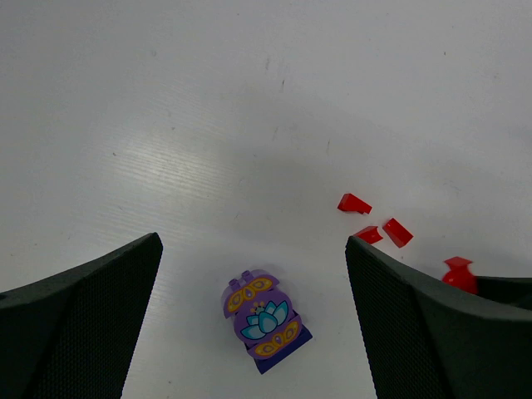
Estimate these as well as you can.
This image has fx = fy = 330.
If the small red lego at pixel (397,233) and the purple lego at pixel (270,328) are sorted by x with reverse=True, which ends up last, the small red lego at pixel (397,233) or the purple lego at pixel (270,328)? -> the purple lego
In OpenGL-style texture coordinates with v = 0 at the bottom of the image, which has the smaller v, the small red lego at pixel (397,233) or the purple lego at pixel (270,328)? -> the purple lego
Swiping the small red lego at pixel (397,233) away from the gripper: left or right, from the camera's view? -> right
